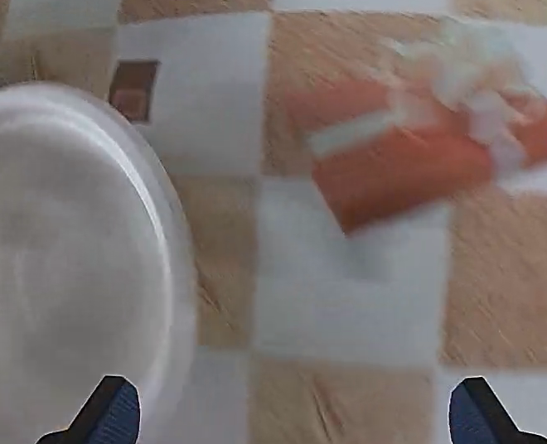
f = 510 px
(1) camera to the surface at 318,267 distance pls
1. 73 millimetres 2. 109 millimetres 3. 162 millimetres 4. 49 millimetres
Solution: 3
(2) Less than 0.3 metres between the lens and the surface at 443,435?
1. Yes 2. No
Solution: 1
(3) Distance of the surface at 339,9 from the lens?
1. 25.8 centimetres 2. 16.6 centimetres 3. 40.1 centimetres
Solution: 2
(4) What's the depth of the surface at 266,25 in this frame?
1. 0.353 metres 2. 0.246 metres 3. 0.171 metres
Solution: 3
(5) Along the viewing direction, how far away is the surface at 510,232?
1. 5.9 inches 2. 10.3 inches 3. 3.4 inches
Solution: 1
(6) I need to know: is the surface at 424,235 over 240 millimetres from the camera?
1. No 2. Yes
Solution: 1
